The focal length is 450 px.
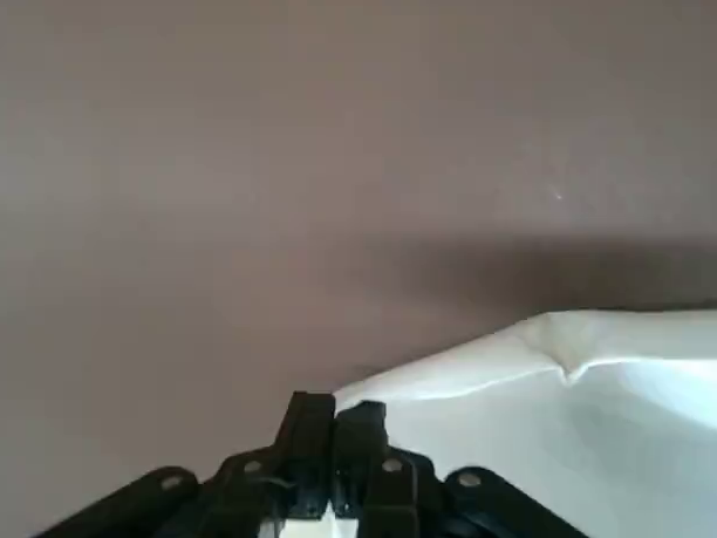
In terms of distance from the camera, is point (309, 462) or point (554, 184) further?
point (554, 184)

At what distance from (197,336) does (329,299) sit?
0.300 ft

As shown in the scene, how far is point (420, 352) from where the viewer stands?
208 millimetres

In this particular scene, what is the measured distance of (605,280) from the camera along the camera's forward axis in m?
0.175

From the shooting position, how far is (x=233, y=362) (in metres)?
0.254

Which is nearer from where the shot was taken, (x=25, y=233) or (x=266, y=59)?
(x=266, y=59)

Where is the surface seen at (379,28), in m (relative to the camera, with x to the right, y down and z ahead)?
(0.010, -0.111, 0.209)

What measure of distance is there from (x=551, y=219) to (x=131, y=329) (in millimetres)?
253

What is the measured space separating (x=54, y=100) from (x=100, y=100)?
0.046 meters

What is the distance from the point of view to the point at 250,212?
0.244 meters

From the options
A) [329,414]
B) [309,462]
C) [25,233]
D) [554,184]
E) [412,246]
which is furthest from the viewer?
[25,233]

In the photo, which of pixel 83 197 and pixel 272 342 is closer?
pixel 272 342

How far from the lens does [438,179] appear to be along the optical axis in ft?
0.655

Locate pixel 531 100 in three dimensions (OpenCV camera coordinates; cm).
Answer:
(7.0, -6.8, 18.2)

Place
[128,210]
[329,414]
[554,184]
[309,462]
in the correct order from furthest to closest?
1. [128,210]
2. [554,184]
3. [329,414]
4. [309,462]

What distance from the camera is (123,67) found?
280 millimetres

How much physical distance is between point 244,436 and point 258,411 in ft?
0.063

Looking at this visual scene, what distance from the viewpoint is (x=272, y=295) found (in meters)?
0.241

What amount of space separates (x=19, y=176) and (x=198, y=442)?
23.4cm

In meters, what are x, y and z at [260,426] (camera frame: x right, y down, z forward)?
(-0.054, 0.087, 0.250)

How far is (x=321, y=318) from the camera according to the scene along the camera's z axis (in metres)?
0.229

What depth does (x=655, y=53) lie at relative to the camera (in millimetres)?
163
